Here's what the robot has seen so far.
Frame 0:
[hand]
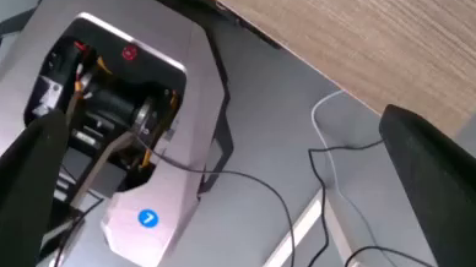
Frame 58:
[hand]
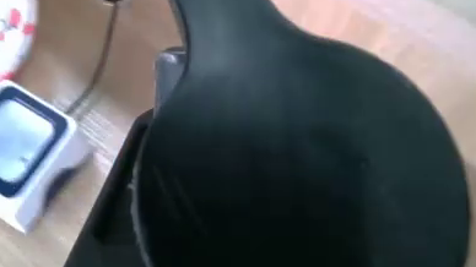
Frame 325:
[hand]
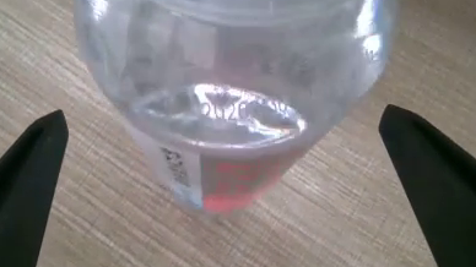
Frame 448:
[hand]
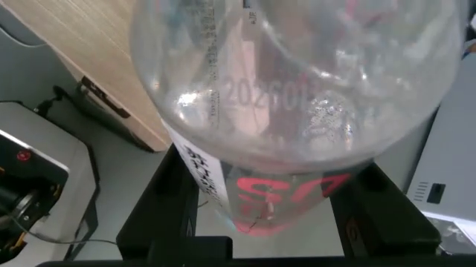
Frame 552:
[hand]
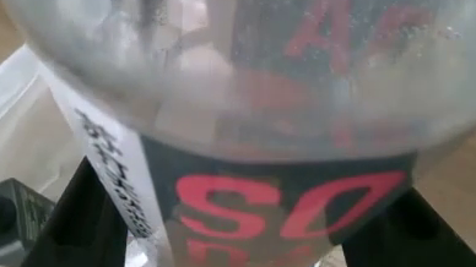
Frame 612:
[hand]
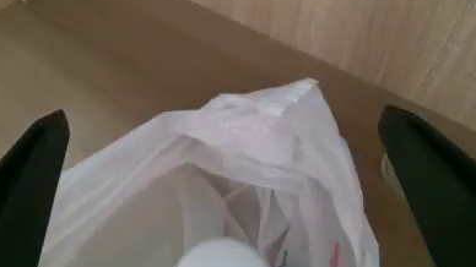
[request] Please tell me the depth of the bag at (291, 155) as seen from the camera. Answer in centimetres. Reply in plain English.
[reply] The bag at (291, 155) sits 29.9cm from the camera.
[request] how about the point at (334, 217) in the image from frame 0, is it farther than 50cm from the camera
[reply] Yep
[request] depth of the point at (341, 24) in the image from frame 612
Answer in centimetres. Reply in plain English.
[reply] Seen from the camera, the point at (341, 24) in the image from frame 612 lies at a depth of 43.6cm.
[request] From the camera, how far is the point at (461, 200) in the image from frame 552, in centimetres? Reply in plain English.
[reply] Looking through the camera, the point at (461, 200) in the image from frame 552 is about 36.9cm away.
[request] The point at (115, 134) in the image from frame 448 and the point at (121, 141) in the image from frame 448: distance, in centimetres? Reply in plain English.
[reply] The point at (121, 141) in the image from frame 448 lies at a distance from the point at (115, 134) in the image from frame 448 of about 3.6cm.
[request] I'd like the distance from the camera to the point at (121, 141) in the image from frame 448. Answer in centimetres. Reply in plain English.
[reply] The depth of the point at (121, 141) in the image from frame 448 is 101.0cm.
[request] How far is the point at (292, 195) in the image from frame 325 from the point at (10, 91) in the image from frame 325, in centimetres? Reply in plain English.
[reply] The actual distance between the point at (292, 195) in the image from frame 325 and the point at (10, 91) in the image from frame 325 is close to 16.7cm.
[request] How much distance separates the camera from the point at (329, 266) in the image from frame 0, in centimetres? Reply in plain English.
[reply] The depth of the point at (329, 266) in the image from frame 0 is 120.0cm.
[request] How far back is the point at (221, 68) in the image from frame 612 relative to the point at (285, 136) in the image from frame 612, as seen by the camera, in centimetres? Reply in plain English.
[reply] The range offset of the point at (221, 68) in the image from frame 612 beyond the point at (285, 136) in the image from frame 612 is 19.8cm.
